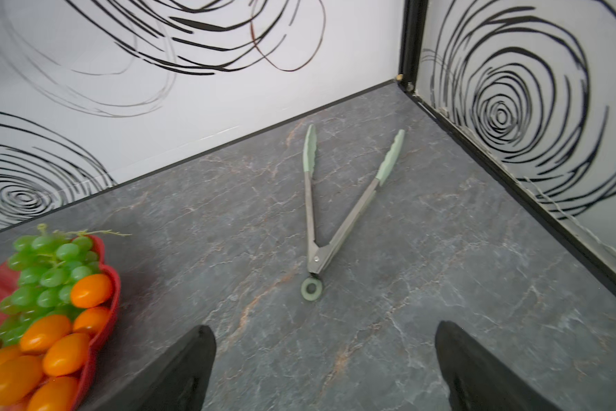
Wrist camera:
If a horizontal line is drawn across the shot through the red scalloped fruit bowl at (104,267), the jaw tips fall below it.
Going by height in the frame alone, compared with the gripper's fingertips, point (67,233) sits higher.
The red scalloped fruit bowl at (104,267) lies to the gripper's left.
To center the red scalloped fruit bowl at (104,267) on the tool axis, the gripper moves 24.8 centimeters to the left and 8.9 centimeters down.
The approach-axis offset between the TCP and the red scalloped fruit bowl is 13.8 centimeters.
